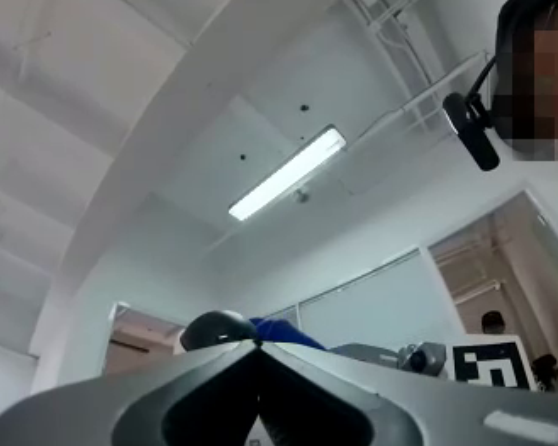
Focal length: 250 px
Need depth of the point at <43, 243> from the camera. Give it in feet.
9.6
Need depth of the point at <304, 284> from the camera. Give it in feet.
9.3
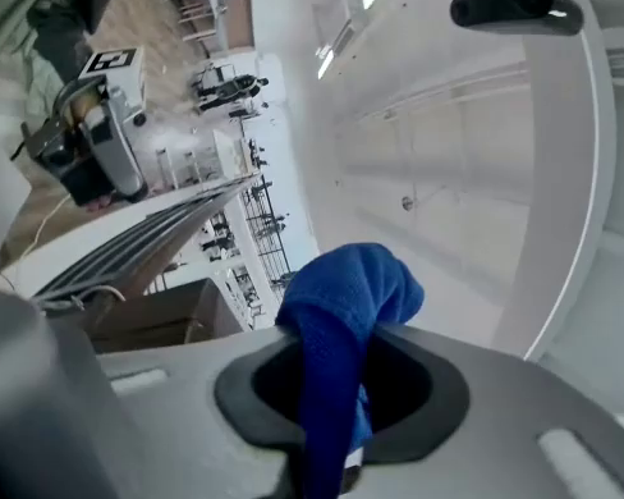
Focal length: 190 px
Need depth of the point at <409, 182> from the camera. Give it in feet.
9.4
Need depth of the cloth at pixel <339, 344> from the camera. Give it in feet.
0.3
